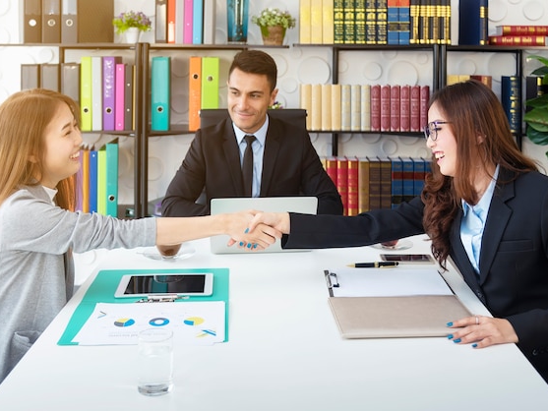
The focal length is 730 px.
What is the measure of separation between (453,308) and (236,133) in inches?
64.7

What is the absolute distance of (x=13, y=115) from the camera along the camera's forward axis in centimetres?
180

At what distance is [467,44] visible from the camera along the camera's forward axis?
3775 mm

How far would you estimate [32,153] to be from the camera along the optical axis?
1838 mm

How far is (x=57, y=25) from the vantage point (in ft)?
12.3

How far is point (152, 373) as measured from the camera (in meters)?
1.15

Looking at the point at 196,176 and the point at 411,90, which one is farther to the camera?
the point at 411,90

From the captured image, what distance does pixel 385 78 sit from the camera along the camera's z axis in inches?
158

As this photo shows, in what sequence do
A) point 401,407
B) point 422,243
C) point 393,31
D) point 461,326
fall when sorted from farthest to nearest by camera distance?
point 393,31, point 422,243, point 461,326, point 401,407

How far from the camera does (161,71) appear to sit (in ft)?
12.3

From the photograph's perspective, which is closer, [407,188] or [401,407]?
[401,407]

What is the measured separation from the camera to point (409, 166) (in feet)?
12.4

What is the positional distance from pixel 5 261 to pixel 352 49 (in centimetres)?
267

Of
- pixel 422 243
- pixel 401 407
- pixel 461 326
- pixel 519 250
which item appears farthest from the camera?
pixel 422 243

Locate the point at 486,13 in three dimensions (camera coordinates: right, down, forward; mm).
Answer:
(1087, -984, 3739)

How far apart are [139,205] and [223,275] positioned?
1964mm

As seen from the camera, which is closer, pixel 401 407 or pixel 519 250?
pixel 401 407

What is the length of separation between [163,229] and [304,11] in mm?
2185

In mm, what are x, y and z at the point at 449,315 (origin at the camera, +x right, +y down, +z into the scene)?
(365, 229, 1524)

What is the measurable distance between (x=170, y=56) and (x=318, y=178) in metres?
1.36

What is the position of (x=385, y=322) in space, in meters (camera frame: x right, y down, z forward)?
(0.23, 0.24, 1.48)

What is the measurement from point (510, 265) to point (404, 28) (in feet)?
7.27

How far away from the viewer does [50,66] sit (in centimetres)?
374
